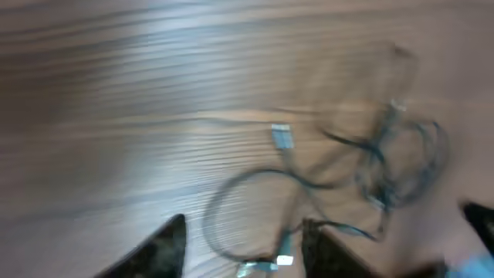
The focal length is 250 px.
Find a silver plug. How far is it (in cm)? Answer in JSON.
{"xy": [282, 138], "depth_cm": 26.4}
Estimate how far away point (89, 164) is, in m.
0.200
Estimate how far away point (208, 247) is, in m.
0.279
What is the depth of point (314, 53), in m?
0.243
